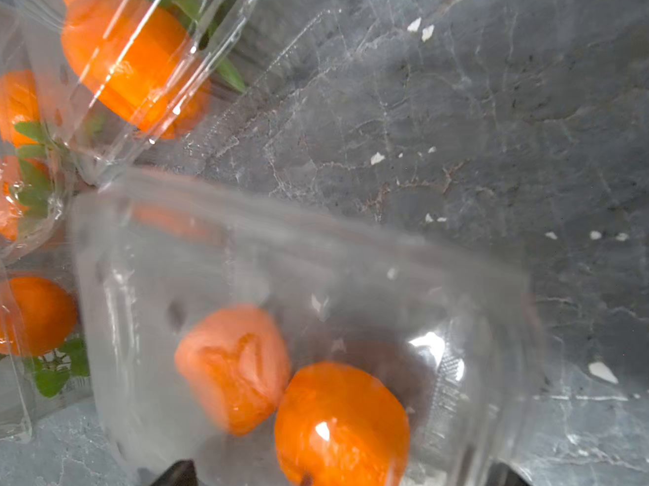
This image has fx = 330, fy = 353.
Operator: Turn this photo upside down. Is the orange seen at <46, 320> then to the left or right of the gripper?
Robot: right
Operator: From the camera's point of view, which way should the gripper move to reach the orange seen at <46, 320>, right or left?
Robot: left
Operator: To push the container seen at <3, 179> off the farther of the photo's left and right edges, which side of it do I poke, left or right?
Robot: left
Operator: If only the left half of the picture were kept, would the part of the container seen at <3, 179> be cropped out?
Robot: no
